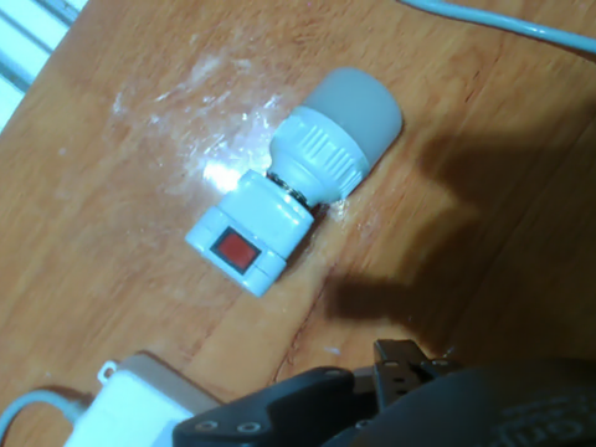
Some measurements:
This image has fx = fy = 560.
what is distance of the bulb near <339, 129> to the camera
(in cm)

~25.8 centimeters

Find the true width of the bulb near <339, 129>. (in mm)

~38 millimeters

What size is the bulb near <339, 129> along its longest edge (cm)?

~11.5 centimeters

